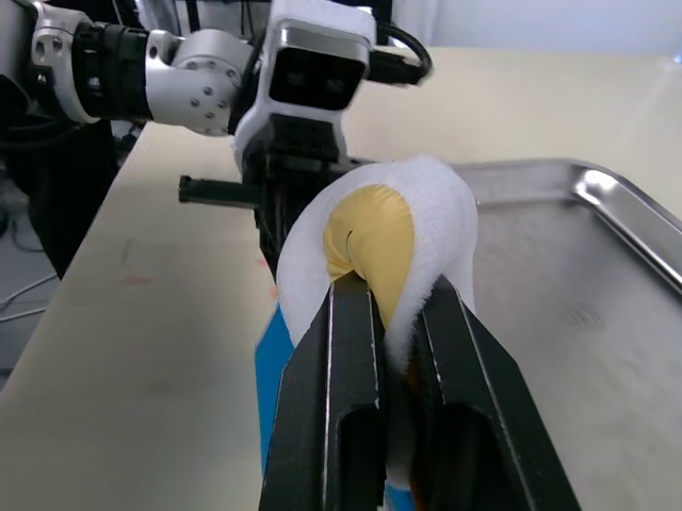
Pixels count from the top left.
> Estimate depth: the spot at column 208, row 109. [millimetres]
about 267 mm
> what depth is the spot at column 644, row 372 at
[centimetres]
about 23.4 cm
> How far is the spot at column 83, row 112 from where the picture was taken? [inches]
about 10.7 in
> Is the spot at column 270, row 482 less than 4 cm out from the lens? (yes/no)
no
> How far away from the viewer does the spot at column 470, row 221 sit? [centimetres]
about 9.1 cm
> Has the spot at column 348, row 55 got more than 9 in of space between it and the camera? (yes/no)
no
